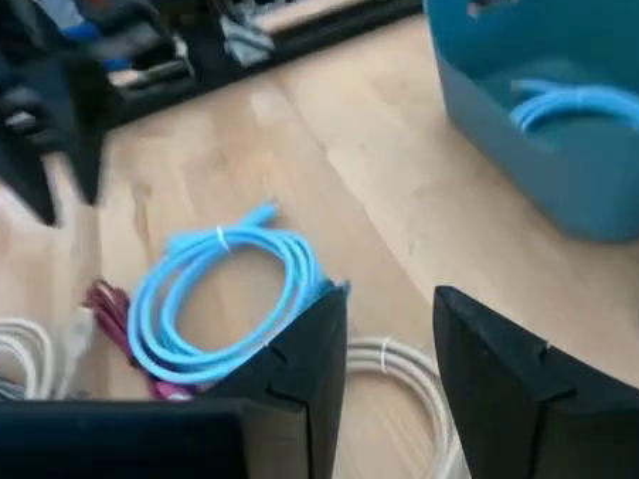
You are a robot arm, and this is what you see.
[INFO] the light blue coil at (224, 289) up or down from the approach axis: down
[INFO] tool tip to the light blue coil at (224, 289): 29.1 cm
